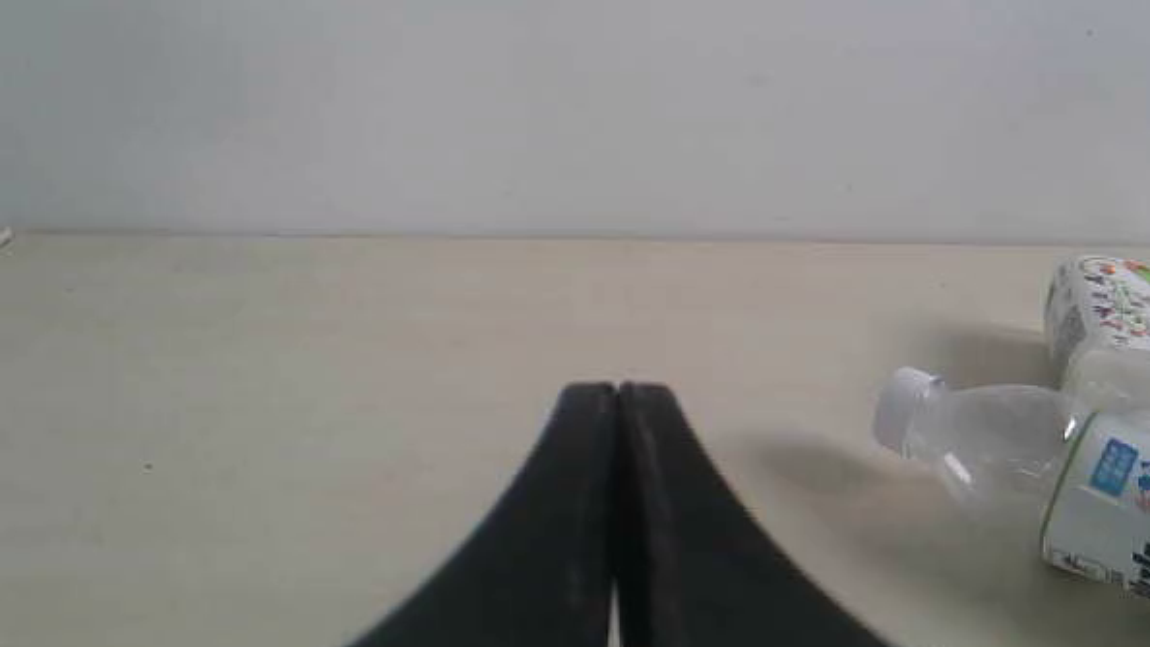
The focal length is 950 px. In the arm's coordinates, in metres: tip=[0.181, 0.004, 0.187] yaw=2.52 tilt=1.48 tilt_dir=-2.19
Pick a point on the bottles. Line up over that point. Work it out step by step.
Bottles: pixel (1056, 463)
Where the gripper would land: below the image
Offset right in the image ≈ 0.180 m
Offset up in the image ≈ 0.208 m
Image right, in the arm's axes = (cos(yaw), sin(yaw)) = (cos(2.52), sin(2.52)) = (-0.813, 0.582)
Image up, in the arm's axes = (-sin(yaw), cos(yaw)) = (-0.582, -0.813)
Move = offset right × image right + offset up × image up = 0.180 × (-0.813, 0.582) + 0.208 × (-0.582, -0.813) = (-0.267, -0.064) m
Target = tip + move = (0.181, 0.004) + (-0.267, -0.064) = (-0.086, -0.060) m
Length of the move = √((-0.267)² + (-0.064)²) = 0.275 m
Already lined up (within 0.02 m)? 0.275 ≥ 0.02, so no
